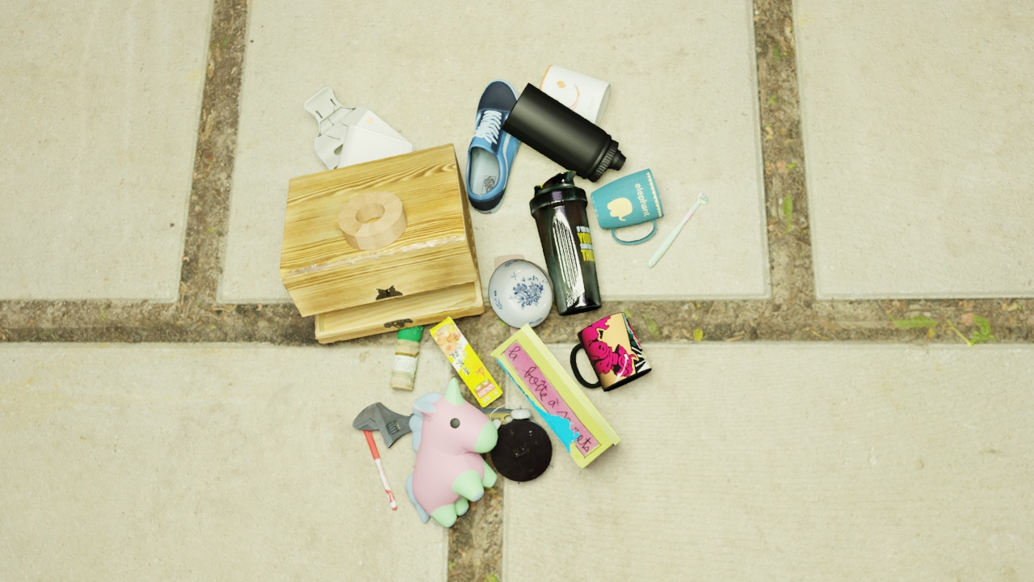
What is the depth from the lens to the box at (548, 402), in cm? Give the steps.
Edges: (510, 337), (600, 454)
Real size parallel to the image plane ≈ 22.4 cm
Size in pixels = √((600 − 510)² + (454 − 337)²) = 148 px
Focal length ≈ 740 px
Depth = focal length × real size ÷ size in pixels = 740 × 22.4 ÷ 148 = 112.0 cm
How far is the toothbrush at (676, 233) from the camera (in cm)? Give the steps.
Edges: (706, 195), (650, 267)
Real size parallel to the image plane ≈ 14.9 cm
Size in pixels = √((706 − 650)² + (267 − 195)²) = 91 px
Depth = focal length × real size ÷ size in pixels = 740 × 14.9 ÷ 91 = 121.2 cm
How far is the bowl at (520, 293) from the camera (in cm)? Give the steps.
Edges: (519, 258), (519, 328)
Real size parallel to the image plane ≈ 11.0 cm
Size in pixels = 328 − 258 = 70 px
Depth = focal length × real size ÷ size in pixels = 740 × 11.0 ÷ 70 = 116.3 cm
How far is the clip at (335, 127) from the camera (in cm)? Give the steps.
Edges: (359, 107), (327, 169)
Real size parallel to the image plane ≈ 12.1 cm
Size in pixels = √((359 − 327)² + (169 − 107)²) = 70 px
Depth = focal length × real size ÷ size in pixels = 740 × 12.1 ÷ 70 = 127.9 cm
